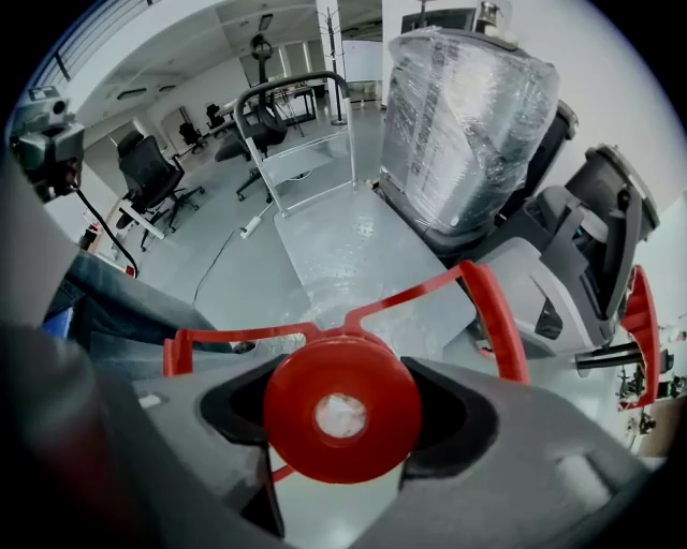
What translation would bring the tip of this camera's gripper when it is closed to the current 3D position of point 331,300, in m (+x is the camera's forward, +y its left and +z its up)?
(0.569, 0.042, -0.051)

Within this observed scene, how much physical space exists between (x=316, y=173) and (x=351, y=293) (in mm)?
1118

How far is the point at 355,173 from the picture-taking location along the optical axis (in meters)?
0.952

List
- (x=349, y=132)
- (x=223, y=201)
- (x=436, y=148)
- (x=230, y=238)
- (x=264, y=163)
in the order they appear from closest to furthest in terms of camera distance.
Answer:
1. (x=436, y=148)
2. (x=264, y=163)
3. (x=349, y=132)
4. (x=230, y=238)
5. (x=223, y=201)

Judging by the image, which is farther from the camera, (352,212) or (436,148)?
(352,212)

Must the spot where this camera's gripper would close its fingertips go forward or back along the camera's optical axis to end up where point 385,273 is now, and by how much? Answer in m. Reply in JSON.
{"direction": "forward", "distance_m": 0.611}

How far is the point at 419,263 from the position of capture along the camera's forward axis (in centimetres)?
73.8

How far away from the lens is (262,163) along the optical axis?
0.614 metres

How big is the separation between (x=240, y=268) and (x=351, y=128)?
1043 mm

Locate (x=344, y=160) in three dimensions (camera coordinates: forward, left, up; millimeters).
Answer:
(1294, -11, 1052)

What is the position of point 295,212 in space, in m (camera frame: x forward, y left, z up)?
(0.838, 0.258, 0.346)

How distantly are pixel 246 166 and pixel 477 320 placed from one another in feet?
7.068

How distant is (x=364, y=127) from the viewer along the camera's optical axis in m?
1.592

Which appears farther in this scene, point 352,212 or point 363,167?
point 363,167

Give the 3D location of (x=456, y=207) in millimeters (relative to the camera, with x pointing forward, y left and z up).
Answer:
(588, -491, 296)

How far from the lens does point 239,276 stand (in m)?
0.909

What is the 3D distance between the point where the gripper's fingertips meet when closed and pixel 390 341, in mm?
583

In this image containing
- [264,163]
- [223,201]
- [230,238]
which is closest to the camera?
[264,163]

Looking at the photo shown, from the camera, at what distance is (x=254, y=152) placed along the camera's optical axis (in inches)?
21.84

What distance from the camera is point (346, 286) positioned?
27.45 inches

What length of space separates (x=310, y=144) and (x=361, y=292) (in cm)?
74.5

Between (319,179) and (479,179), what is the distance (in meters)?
1.107

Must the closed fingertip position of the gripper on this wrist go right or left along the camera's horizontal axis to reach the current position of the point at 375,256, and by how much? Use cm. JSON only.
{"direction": "right", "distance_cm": 15.8}

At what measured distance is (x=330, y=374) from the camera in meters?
0.079

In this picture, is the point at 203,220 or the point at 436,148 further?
the point at 203,220

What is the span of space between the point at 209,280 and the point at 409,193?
1.296 metres

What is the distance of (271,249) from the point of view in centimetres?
97.0
